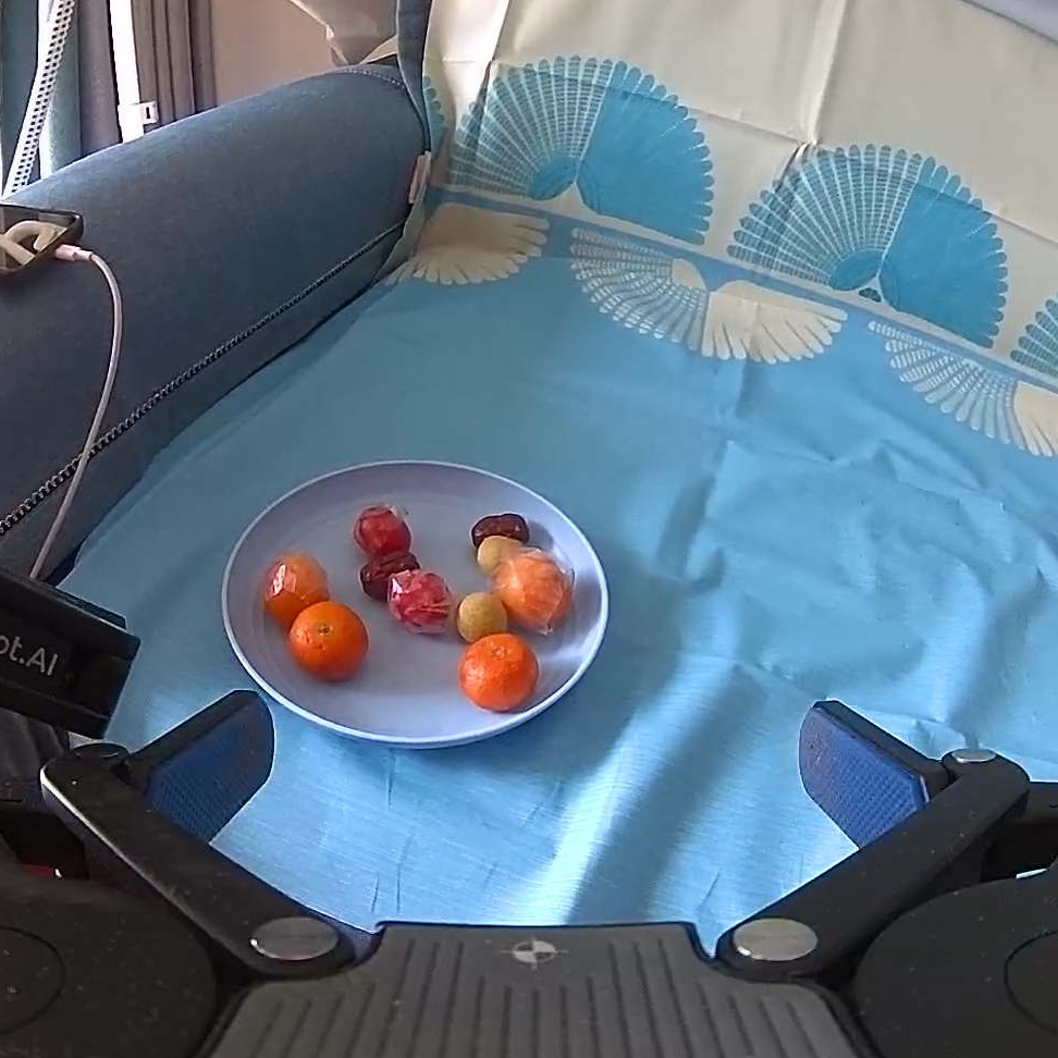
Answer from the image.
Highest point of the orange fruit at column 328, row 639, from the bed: 3.5 centimeters
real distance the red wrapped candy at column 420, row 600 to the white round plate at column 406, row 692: 4.8 centimeters
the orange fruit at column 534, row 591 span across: 3.5 centimeters
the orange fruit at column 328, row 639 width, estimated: 3.9 centimeters
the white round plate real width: 19.6 centimeters
